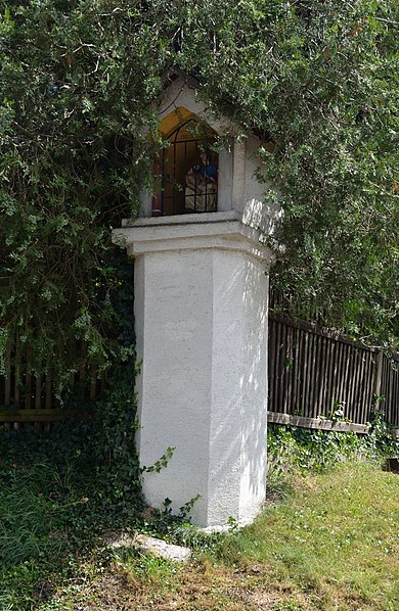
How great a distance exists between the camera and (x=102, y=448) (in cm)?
659

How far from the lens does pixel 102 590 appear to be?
5.34 metres

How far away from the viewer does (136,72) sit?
608cm

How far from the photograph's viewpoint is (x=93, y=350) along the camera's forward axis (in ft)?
20.2

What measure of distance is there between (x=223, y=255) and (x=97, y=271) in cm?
137

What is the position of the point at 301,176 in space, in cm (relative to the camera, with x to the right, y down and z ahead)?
(92, -117, 624)

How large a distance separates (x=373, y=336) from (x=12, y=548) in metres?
5.16

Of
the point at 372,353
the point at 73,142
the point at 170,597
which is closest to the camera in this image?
the point at 170,597

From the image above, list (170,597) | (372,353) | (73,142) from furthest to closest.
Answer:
(372,353), (73,142), (170,597)

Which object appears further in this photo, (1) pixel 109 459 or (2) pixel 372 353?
(2) pixel 372 353

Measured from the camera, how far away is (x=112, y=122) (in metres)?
5.98

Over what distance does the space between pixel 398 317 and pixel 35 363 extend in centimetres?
479

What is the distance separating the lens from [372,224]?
21.6 ft

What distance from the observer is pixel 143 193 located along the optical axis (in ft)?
21.9

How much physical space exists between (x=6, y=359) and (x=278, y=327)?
3170 mm

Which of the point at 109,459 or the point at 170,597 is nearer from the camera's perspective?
the point at 170,597

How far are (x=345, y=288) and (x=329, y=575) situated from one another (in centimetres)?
282

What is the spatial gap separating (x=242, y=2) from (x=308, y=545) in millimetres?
4645

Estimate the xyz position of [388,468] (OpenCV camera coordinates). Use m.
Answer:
(2.82, 2.44, 10.28)

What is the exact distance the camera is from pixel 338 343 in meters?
9.64

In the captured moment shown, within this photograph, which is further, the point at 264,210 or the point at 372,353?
the point at 372,353

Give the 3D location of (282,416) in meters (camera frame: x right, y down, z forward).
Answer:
(0.98, 1.31, 8.10)

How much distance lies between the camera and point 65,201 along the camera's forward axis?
248 inches
